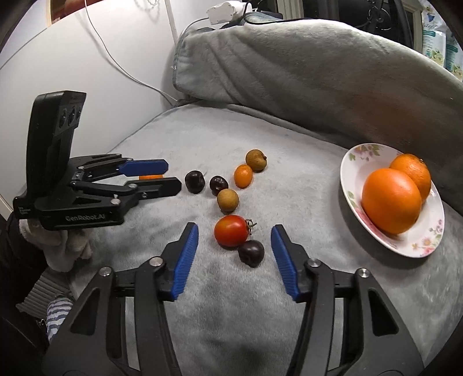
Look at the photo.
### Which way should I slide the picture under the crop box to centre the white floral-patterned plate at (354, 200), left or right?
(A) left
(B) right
A

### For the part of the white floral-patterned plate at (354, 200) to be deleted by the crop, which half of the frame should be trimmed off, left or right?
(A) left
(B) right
B

